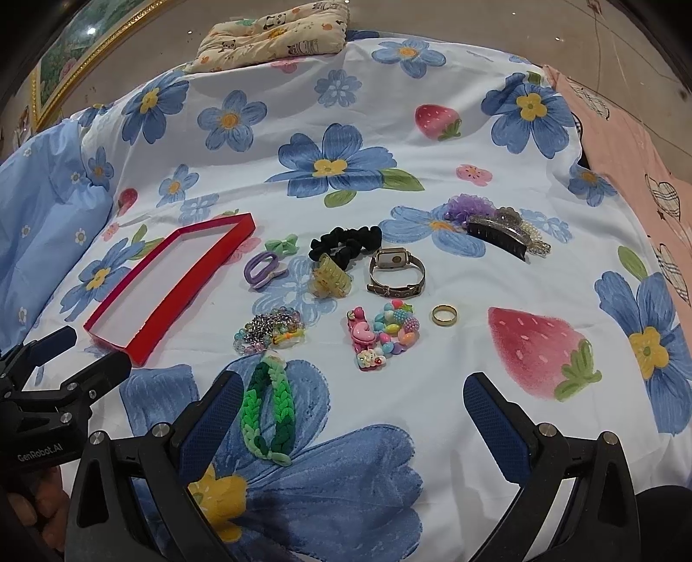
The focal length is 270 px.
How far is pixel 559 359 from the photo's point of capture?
0.168m

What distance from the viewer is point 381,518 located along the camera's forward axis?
0.365 feet

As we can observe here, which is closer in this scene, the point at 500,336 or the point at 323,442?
the point at 323,442

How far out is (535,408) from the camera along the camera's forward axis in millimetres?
148

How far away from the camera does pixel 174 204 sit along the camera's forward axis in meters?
0.528

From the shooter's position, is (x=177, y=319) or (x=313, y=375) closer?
(x=313, y=375)

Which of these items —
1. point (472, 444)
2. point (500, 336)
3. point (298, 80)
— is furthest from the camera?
point (298, 80)

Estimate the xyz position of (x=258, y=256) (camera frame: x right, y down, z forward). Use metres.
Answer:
(-0.109, -0.048, 0.296)

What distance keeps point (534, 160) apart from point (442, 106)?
252 mm

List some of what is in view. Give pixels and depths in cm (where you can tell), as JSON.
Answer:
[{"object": "pink blanket", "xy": [640, 160]}, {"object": "pink charm clip", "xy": [363, 336], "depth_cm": 21.3}, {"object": "beaded bracelet", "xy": [268, 331]}, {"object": "black scrunchie", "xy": [344, 244], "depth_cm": 32.2}, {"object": "watch", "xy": [396, 273], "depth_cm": 28.2}, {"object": "gold ring", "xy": [444, 314]}]

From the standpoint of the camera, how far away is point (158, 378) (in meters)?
0.177

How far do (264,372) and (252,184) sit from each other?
494 millimetres

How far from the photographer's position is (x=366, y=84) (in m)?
0.487

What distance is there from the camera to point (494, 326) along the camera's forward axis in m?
0.200

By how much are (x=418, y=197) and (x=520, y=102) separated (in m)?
0.417

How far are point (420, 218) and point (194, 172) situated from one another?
59.1 cm

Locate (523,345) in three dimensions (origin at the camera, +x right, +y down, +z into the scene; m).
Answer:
(0.140, 0.039, 0.182)

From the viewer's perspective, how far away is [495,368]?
17.7 cm
